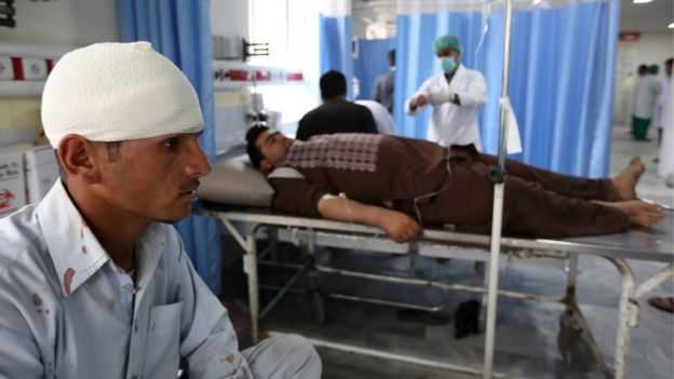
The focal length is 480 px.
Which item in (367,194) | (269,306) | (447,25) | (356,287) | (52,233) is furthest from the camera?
(447,25)

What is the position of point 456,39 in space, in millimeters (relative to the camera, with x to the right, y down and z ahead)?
(748, -941, 3020)

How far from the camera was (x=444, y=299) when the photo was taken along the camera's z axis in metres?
2.72

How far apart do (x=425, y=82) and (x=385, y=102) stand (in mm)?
1065

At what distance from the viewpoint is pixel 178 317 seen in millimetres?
1102

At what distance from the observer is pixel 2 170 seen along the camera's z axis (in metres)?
1.53

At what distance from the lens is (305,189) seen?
6.52 ft

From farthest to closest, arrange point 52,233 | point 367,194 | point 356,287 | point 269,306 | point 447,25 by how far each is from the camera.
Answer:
point 447,25 → point 356,287 → point 269,306 → point 367,194 → point 52,233

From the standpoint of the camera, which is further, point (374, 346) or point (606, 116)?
point (606, 116)

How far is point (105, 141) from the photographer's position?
2.72ft

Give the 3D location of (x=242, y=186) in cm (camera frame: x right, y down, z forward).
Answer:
(-40, -1, 203)

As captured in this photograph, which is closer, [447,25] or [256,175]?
[256,175]

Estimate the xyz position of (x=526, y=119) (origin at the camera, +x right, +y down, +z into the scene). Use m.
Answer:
(1.40, -0.52, 3.56)

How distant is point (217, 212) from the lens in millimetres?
2031

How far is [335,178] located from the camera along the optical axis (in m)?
2.05

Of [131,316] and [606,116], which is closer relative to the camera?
[131,316]

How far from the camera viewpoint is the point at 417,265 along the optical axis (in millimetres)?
3250

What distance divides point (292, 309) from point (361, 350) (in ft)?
2.55

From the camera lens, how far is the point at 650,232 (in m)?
1.78

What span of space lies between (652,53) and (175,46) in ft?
19.4

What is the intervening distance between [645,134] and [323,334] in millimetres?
9222

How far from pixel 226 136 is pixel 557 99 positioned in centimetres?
230

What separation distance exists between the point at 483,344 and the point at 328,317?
2.57 feet
